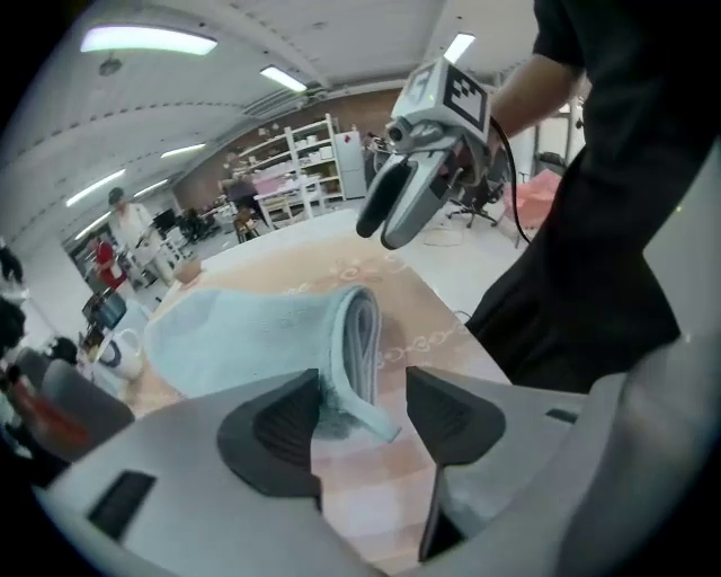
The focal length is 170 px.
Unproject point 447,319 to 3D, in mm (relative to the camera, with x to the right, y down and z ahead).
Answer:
(104, 42, 191)

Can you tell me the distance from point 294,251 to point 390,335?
313 millimetres

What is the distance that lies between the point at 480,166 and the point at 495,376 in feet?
0.668

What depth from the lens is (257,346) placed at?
0.609 feet

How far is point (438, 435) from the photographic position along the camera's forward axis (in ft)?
0.184

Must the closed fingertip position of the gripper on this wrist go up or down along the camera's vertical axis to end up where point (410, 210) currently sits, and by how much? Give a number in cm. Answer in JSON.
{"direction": "up", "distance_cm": 11.7}

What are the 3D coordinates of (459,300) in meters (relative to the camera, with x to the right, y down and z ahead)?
(0.686, 0.110, 1.107)

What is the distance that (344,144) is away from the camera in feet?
9.573

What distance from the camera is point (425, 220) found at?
141 mm

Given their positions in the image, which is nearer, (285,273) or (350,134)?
(285,273)

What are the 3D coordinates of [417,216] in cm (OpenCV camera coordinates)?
(4.8, -5.9, 13.8)

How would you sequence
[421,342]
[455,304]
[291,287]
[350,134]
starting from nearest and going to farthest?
[421,342] → [291,287] → [455,304] → [350,134]

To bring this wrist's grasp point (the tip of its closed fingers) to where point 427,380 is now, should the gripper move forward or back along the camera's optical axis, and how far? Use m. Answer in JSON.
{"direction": "back", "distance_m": 0.035}

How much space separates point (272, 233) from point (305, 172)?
3943mm

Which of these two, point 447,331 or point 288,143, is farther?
point 288,143

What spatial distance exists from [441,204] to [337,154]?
4.016 m

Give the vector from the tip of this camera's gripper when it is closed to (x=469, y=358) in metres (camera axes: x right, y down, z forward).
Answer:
(0.103, 0.023, 0.041)

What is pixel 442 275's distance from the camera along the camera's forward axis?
1.320 metres

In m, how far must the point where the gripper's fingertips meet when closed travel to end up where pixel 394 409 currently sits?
0.065

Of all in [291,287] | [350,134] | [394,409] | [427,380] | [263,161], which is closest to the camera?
[427,380]

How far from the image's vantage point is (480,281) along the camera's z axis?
1.194 metres

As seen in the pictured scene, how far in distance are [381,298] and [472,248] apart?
5.627ft

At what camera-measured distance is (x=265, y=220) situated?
2161mm

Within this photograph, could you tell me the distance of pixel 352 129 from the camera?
2808mm

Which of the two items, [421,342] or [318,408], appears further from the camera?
[421,342]

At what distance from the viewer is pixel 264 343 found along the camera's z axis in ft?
0.619

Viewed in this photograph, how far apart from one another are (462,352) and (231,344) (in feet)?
0.934
